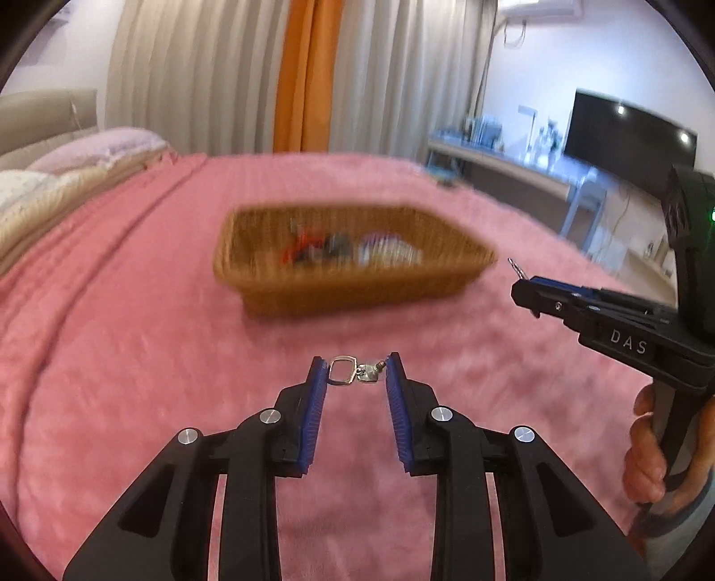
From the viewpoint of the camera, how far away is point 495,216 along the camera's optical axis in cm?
69.7

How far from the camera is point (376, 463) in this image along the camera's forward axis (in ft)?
0.478

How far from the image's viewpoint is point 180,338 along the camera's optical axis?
0.672ft

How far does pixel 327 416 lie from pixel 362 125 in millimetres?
2194

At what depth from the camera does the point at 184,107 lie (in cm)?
129.5

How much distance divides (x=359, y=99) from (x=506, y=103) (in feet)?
4.155

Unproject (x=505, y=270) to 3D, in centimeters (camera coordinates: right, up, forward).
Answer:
(23.8, 4.1, 39.5)

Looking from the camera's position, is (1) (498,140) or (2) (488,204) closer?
(2) (488,204)

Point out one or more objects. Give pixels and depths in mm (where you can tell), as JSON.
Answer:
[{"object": "dark screen", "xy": [630, 138]}, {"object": "basket", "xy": [358, 286], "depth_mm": 234}, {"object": "small silver earring", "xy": [353, 370], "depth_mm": 125}, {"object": "pink blanket", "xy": [133, 335], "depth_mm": 194}, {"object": "desk", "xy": [514, 166], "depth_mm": 1283}]

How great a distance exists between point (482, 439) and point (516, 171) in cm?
168.6

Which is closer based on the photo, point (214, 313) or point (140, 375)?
point (140, 375)

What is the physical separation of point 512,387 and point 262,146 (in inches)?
80.81

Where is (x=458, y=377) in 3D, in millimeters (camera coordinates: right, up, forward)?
(84, -68, 211)

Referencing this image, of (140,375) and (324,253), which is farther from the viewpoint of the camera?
(324,253)

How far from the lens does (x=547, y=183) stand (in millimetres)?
1103

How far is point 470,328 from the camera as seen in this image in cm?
26.6

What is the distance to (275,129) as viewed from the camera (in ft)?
5.441

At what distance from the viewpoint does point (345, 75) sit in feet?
5.155
